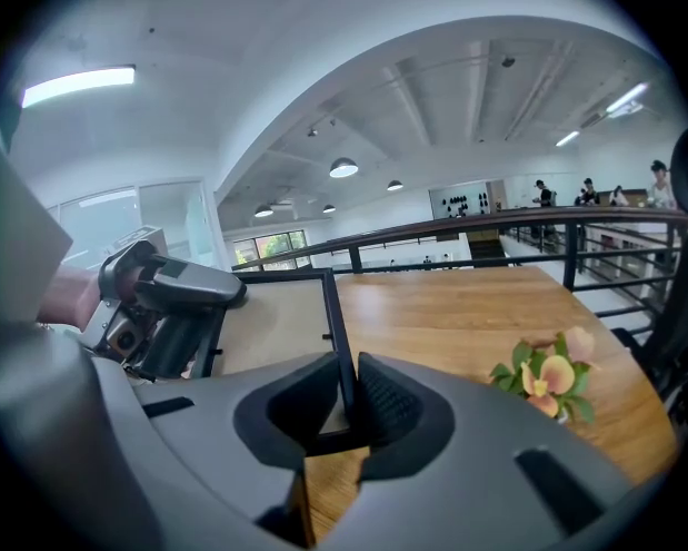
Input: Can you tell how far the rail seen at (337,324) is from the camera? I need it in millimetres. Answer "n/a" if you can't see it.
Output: 128 millimetres
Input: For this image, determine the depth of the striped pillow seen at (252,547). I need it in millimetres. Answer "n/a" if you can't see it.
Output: n/a
